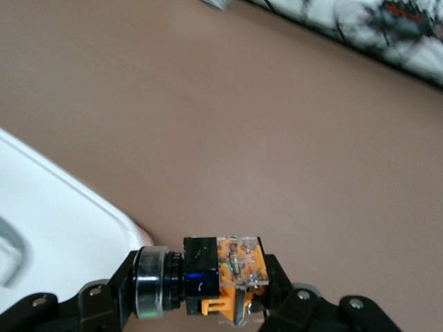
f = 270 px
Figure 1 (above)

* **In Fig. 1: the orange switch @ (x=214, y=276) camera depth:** 13 cm
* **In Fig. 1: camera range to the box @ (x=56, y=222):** 27 cm
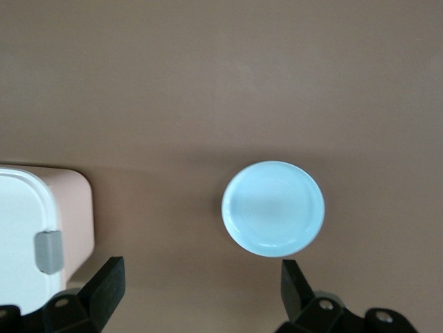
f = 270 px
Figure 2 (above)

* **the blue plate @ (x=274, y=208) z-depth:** 51 cm
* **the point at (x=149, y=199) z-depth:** 53 cm
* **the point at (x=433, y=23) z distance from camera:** 43 cm
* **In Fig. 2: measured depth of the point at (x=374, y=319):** 9 cm
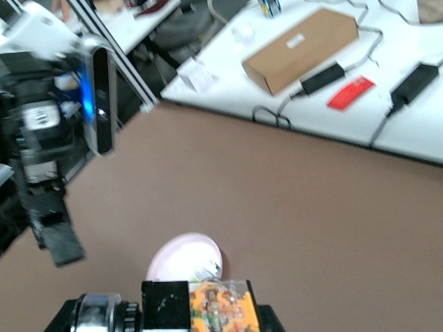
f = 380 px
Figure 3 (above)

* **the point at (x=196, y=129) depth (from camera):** 116 cm
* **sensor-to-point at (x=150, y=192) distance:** 106 cm
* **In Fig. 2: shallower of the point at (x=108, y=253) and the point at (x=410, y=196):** The point at (x=410, y=196)
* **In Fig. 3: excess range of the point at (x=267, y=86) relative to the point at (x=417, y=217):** 40 cm
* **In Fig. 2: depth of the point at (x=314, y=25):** 45 cm
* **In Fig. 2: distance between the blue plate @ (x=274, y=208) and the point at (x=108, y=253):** 36 cm
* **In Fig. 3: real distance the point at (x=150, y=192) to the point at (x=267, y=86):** 44 cm
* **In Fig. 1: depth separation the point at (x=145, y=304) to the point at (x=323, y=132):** 33 cm
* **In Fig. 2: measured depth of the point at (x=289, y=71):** 46 cm
